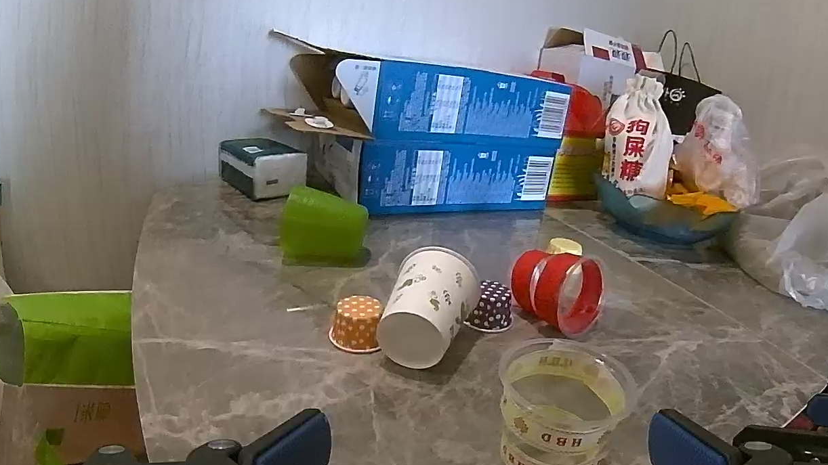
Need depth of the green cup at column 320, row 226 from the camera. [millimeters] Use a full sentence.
The camera sees the green cup at column 320, row 226 at a depth of 503 millimeters.
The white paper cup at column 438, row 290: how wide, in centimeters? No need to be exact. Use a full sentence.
For the white paper cup at column 438, row 290, the width is 6 centimeters.
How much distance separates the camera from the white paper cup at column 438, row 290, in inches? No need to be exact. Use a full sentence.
The white paper cup at column 438, row 290 lies at roughly 15 inches from the camera.
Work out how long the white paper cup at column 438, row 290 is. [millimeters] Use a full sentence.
Taking its longest dimension, the white paper cup at column 438, row 290 measures about 102 millimeters.
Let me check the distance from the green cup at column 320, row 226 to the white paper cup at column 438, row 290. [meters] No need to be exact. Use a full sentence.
The segment joining the green cup at column 320, row 226 and the white paper cup at column 438, row 290 has a length of 0.19 meters.
